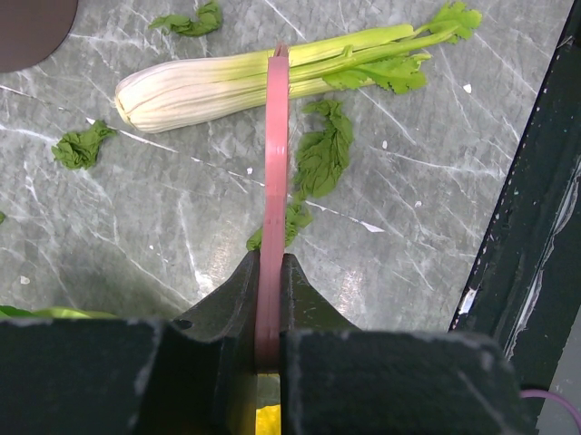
Q1. What's the distance to point x=66, y=159 from the camera position (mm)?
A1. 349

Q2. what depth is point x=421, y=403 at
I need it in mm.
A2. 31

Q3. dist point x=408, y=158 to point x=66, y=159 (mm)?
A3. 346

